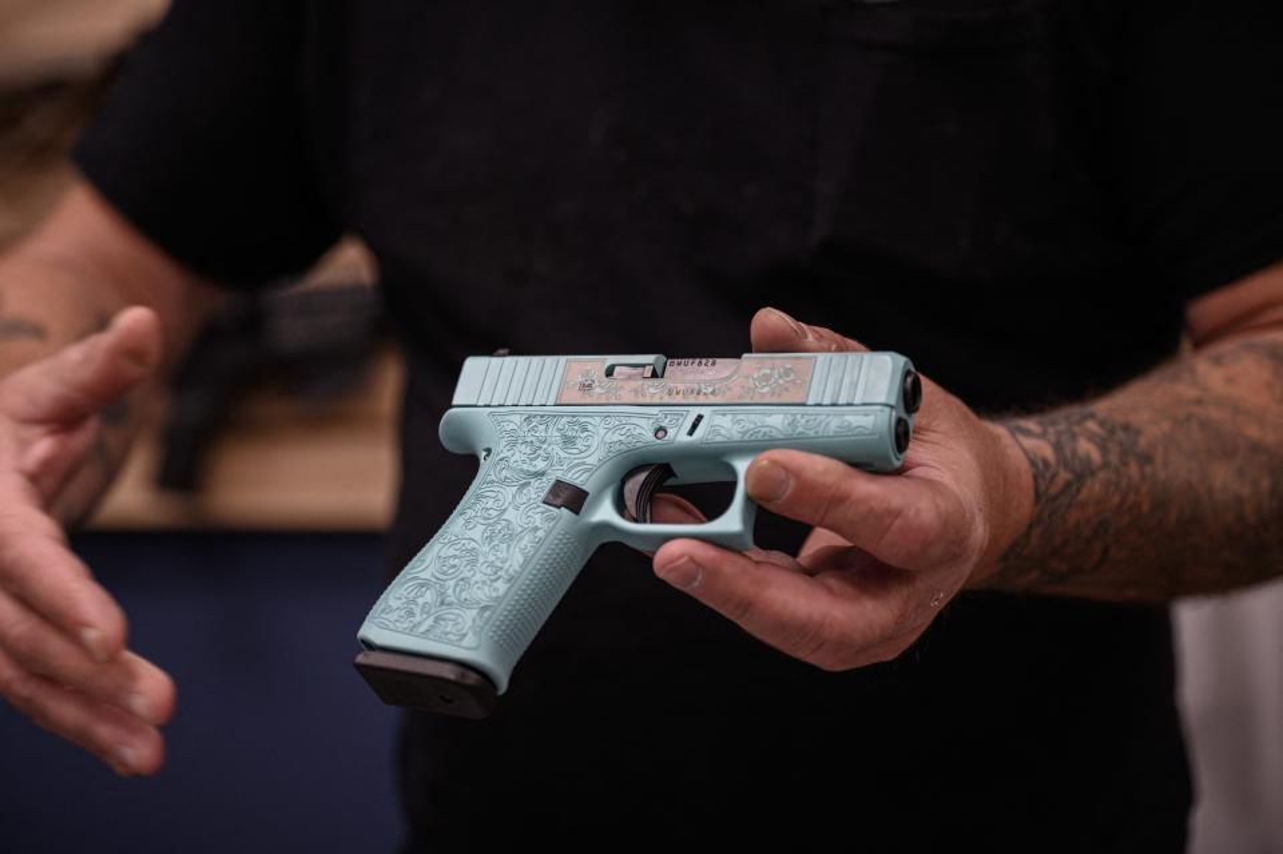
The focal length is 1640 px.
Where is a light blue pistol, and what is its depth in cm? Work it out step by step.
Pixel: (600, 489)
Endpoints: (360, 634), (893, 353)
Size in pixels = √((893 - 360)² + (634 - 353)²) = 603 px
Physical size ≈ 20.0 cm
Distance = focal length · physical size / size in pixels = 1640 · 20.0 / 603 = 54.4 cm
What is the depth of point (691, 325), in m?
0.65
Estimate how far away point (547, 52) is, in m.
0.68
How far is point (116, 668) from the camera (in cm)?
55.0
